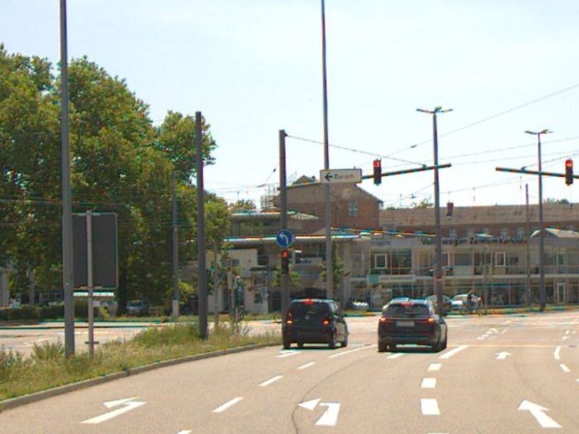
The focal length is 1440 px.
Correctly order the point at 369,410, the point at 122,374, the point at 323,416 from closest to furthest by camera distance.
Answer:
the point at 323,416
the point at 369,410
the point at 122,374

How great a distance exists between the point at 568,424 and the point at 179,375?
1280cm

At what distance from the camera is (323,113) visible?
195 feet

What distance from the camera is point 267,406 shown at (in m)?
21.3

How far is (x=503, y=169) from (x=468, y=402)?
3001cm

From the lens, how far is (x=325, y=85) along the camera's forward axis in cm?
5966

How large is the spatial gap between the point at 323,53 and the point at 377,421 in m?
41.8

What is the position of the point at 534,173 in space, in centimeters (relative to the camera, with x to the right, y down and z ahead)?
(879, -147, 5162)

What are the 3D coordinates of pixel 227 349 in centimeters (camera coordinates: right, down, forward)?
(-173, 353, 4004)

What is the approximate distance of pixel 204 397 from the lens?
927 inches

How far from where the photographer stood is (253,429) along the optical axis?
17.7m

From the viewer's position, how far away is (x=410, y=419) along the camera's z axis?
19122 millimetres

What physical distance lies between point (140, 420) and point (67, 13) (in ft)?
43.8

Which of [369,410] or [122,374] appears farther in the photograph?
[122,374]

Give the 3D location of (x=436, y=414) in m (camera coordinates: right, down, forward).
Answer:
(2.05, 2.63, 19.93)

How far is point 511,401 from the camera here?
22.6m

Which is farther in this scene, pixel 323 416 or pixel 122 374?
pixel 122 374

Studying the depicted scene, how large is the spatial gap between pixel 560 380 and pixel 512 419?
31.0ft

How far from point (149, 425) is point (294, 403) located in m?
4.30

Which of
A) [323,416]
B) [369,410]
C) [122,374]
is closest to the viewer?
[323,416]

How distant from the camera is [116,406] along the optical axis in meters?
21.4

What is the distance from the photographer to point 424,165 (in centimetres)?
5185
